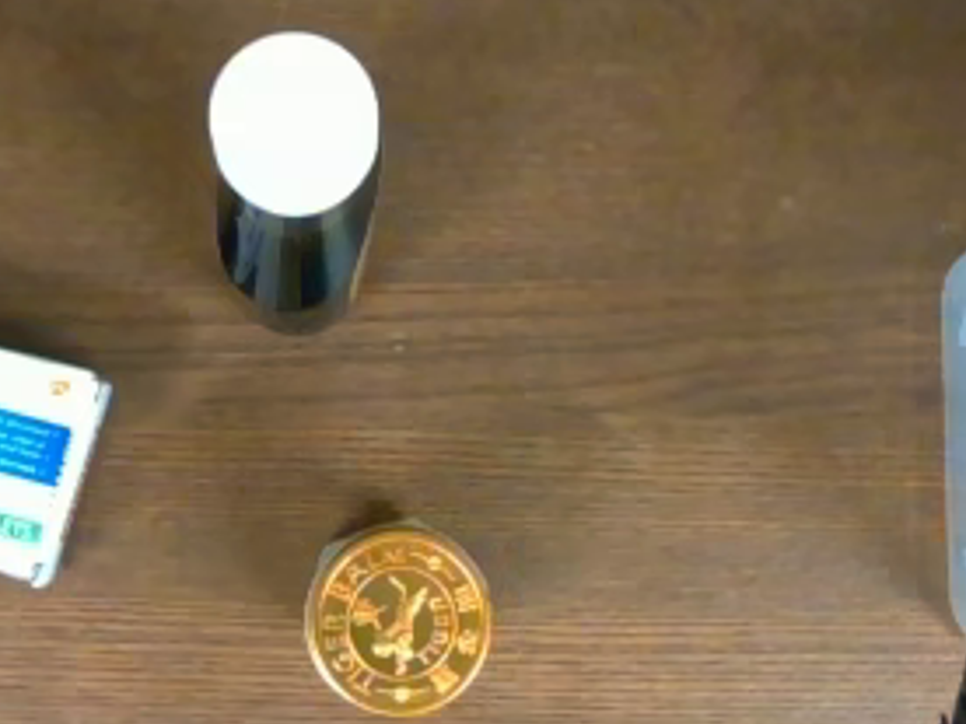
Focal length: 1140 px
### Could you tell me the width of the white cap in millimetres?
~29 millimeters.

### Looking at the gold round lid, how wide is it in millimetres?
~40 millimeters.

### Which has more distance from the camera: the gold round lid or the white cap?
The gold round lid.

